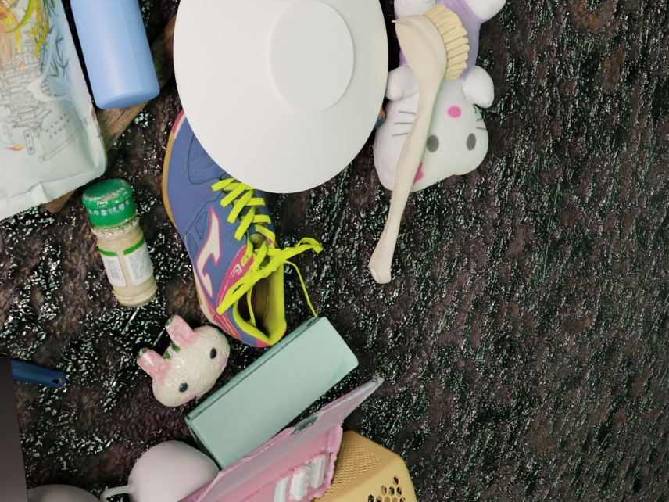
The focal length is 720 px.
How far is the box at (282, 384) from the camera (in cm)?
77.3
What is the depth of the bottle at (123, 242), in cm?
60.2
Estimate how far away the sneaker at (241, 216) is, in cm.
64.4
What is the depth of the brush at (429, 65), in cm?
68.5
